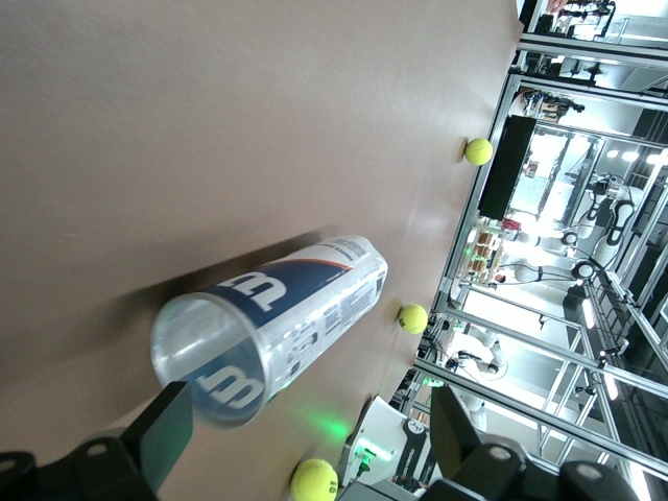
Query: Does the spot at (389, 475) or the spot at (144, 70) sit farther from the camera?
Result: spot at (389, 475)
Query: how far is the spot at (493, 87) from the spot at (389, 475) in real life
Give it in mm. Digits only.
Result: 1059
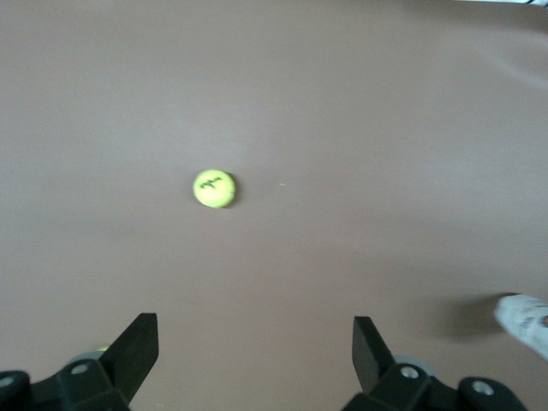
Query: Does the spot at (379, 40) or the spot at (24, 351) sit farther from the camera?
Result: spot at (24, 351)
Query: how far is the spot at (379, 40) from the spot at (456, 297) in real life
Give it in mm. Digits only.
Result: 492
